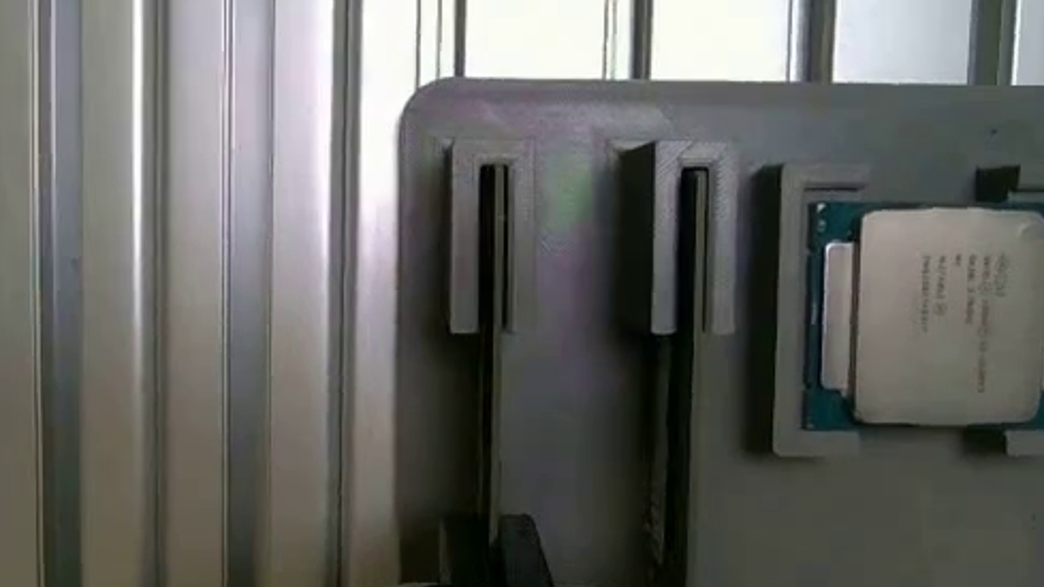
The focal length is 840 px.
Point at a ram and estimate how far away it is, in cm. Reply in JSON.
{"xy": [487, 389], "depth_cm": 16.8}
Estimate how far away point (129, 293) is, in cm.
17.9
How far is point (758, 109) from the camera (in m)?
0.17
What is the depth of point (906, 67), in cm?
17.9
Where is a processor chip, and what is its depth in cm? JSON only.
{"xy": [948, 314], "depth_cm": 16.1}
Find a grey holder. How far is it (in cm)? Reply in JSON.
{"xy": [891, 568], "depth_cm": 17.7}
